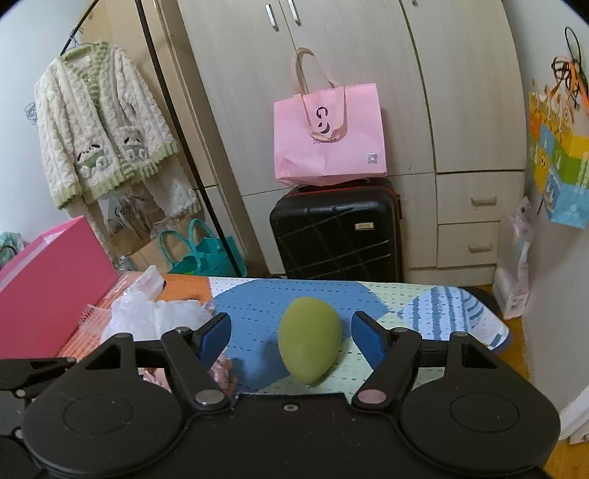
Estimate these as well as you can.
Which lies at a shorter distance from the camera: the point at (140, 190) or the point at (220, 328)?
the point at (220, 328)
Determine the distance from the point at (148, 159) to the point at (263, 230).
0.567 m
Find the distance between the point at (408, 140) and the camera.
0.726 m
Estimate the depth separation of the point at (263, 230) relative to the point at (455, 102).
0.475 m
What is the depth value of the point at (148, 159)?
0.969 m
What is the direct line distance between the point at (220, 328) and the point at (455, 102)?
0.858 m
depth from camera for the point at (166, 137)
0.949 m
